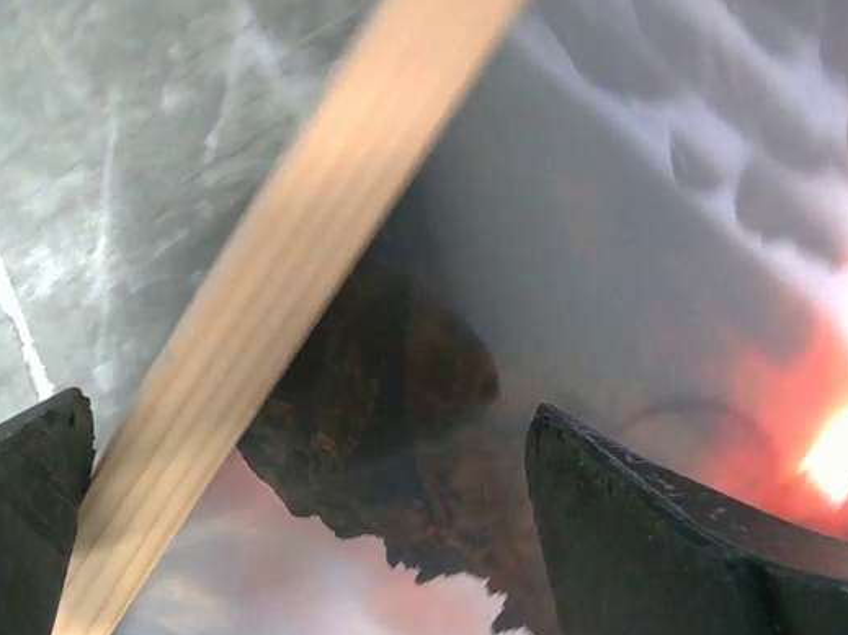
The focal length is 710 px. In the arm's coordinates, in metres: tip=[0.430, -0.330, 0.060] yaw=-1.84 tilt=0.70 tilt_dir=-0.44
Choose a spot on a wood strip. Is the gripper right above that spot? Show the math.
Wood strip: at (451, 4)
Spot straight below the gripper: (301, 362)
Error right in the picture ≈ 0.022 m
Error up in the picture ≈ 0.079 m
Picture right, in the arm's axes = (cos(yaw), sin(yaw)) = (cos(-1.84), sin(-1.84)) = (-0.266, -0.964)
Picture up, in the arm's axes = (-sin(yaw), cos(yaw)) = (0.964, -0.266)
Move = error right × picture right + error up × picture up = 0.022 × (-0.266, -0.964) + 0.079 × (0.964, -0.266) = (0.070, -0.042) m
Goal = tip + move = (0.430, -0.330) + (0.070, -0.042) = (0.500, -0.372) m
Length of the move = √(0.070² + (-0.042)²) = 0.082 m
Lined up (within 0.02 m)? 0.082 ≥ 0.02, so no
